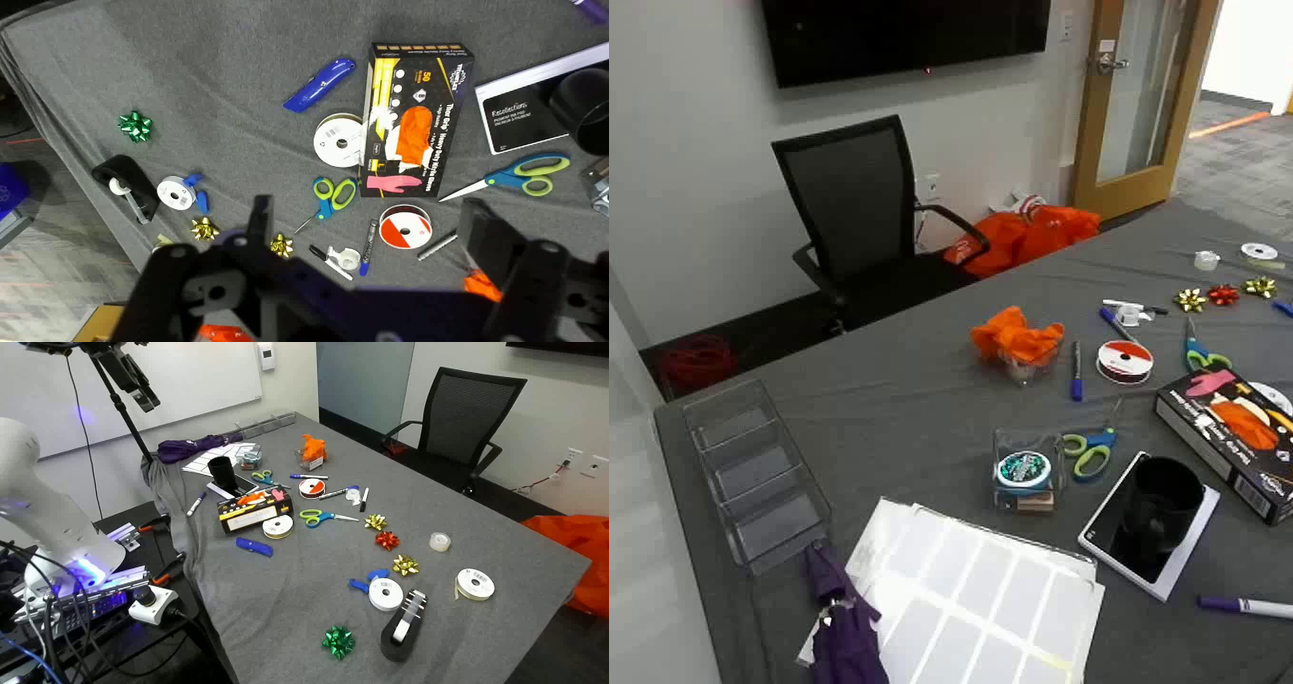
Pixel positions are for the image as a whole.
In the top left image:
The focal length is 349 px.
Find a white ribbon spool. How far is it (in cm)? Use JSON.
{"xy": [333, 152], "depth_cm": 63.2}
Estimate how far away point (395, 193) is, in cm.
60.0
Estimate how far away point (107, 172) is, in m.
0.733
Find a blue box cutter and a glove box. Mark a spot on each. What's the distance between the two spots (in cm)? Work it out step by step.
Blue box cutter: at (319, 87), depth ≈ 57.4 cm
Glove box: at (413, 118), depth ≈ 51.3 cm
Offset across the image ≈ 14.9 cm
Depth offset = 57.4 - 51.3 = 6.1 cm
Straight-line distance = sqrt(offset across the image^2 + depth offset^2) = sqrt(14.9^2 + 6.1^2) = 16.1 cm
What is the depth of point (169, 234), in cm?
89.7
